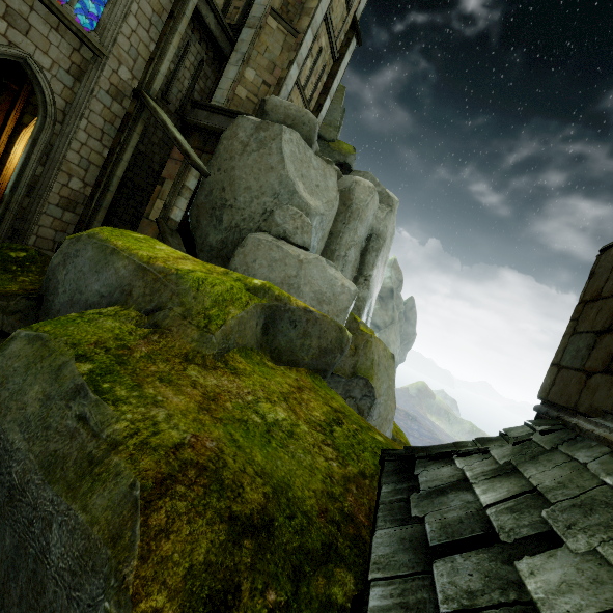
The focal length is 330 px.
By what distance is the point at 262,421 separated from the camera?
3456mm

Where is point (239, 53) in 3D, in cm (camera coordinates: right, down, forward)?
(-282, -1056, 1376)

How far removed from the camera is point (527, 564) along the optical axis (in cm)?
163

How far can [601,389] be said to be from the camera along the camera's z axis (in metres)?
2.88

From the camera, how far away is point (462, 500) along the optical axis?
2.45 m

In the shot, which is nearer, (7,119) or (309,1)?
(7,119)

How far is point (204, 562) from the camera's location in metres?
1.92

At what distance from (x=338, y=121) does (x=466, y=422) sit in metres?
76.7

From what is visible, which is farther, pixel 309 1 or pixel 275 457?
pixel 309 1

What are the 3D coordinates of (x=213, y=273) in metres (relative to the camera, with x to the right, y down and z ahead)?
(-1.56, -0.55, 5.52)

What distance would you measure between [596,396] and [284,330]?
4.06 metres

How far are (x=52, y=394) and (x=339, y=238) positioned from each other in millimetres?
14024

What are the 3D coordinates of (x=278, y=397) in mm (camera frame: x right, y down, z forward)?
(-354, 1149, 4188)

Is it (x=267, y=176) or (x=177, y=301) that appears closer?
(x=177, y=301)

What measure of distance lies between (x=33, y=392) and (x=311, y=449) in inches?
106

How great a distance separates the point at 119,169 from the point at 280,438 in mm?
11695

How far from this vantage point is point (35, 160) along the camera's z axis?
9.81 metres

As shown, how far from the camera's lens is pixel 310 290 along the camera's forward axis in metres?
10.4

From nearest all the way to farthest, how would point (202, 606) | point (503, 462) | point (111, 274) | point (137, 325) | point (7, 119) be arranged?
point (202, 606), point (503, 462), point (137, 325), point (111, 274), point (7, 119)

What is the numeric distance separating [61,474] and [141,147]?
1325 centimetres

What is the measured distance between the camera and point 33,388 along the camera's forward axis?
10.1 ft

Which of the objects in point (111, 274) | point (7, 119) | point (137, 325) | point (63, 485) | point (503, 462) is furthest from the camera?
point (7, 119)

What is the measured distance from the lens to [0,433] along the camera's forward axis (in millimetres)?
2920
